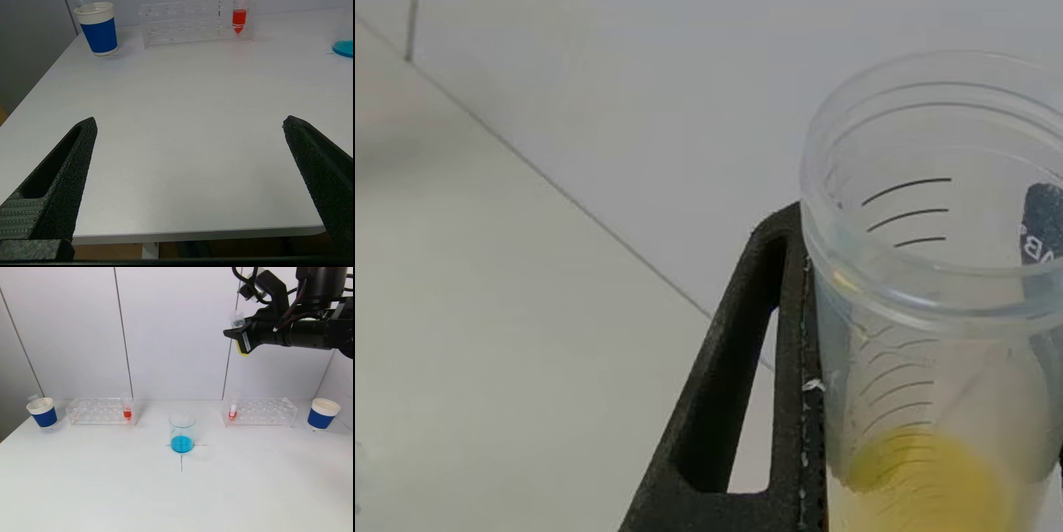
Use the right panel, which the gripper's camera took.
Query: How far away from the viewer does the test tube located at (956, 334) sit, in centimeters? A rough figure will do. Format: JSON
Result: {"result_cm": 8}
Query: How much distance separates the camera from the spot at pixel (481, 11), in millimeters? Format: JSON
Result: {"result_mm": 527}
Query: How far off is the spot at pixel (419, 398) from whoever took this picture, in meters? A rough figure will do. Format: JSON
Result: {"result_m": 0.46}
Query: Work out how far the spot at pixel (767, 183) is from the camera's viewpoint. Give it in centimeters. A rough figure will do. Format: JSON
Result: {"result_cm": 46}
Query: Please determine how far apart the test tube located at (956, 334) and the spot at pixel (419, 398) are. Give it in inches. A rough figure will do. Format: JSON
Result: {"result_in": 16}
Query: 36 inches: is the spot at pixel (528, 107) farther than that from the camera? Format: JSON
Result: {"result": false}
